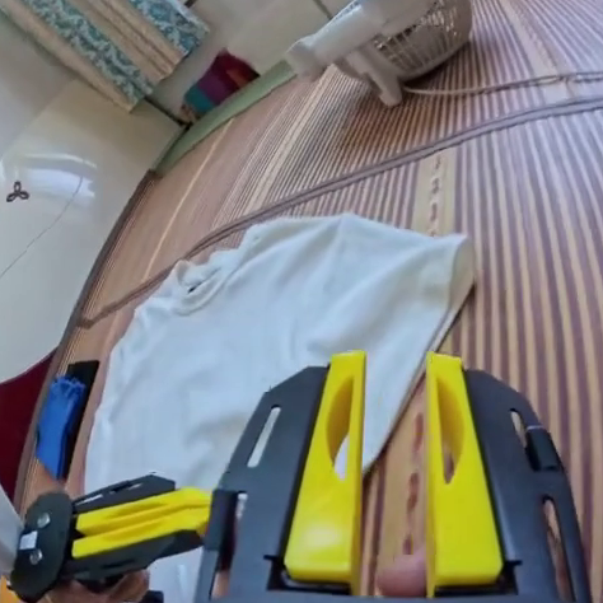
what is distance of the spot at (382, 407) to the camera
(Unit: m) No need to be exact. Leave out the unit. 0.26
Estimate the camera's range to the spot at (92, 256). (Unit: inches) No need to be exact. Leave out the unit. 59
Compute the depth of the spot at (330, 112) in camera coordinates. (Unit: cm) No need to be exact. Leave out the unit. 71
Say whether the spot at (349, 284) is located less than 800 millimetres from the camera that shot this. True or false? True
